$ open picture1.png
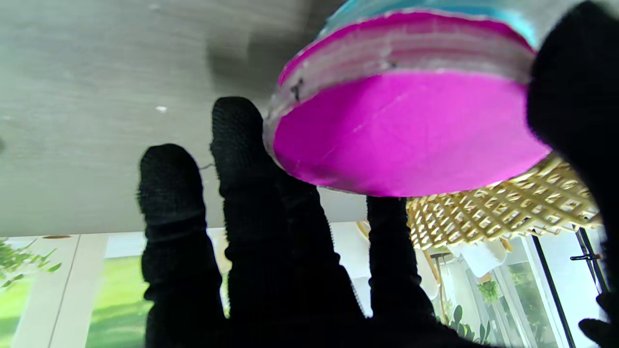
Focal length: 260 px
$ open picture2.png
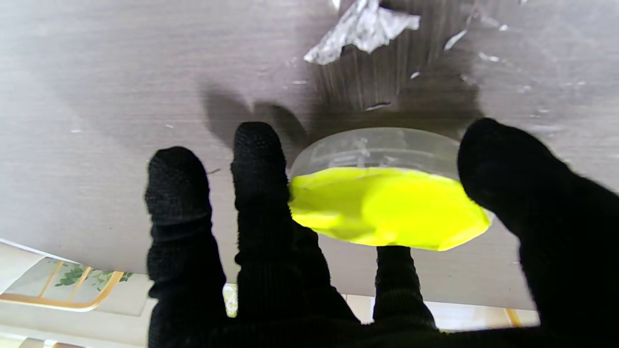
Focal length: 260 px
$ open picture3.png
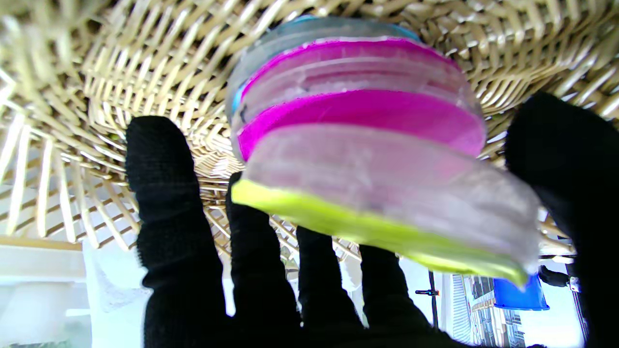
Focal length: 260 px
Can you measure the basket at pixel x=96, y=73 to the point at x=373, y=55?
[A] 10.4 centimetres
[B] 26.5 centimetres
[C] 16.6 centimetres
[A] 10.4 centimetres
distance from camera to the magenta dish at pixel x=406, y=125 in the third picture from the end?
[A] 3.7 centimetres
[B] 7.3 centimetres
[B] 7.3 centimetres
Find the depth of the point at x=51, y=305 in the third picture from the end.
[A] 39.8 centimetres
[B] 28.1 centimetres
[A] 39.8 centimetres
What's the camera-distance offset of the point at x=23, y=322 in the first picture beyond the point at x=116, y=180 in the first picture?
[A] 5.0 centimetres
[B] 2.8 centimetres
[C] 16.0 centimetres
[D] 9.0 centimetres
[C] 16.0 centimetres
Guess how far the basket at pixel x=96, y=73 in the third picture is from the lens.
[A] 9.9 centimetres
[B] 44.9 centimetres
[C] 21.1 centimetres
[A] 9.9 centimetres
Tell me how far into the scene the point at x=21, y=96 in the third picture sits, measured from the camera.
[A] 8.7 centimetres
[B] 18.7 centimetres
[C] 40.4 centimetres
[A] 8.7 centimetres
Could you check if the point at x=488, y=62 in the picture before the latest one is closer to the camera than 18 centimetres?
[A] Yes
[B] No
[A] Yes
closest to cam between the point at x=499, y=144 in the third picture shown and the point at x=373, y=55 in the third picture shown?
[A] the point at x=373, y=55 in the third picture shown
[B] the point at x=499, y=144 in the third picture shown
[A] the point at x=373, y=55 in the third picture shown
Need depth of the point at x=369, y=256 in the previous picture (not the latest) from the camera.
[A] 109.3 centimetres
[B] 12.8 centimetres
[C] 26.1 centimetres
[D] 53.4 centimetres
[C] 26.1 centimetres
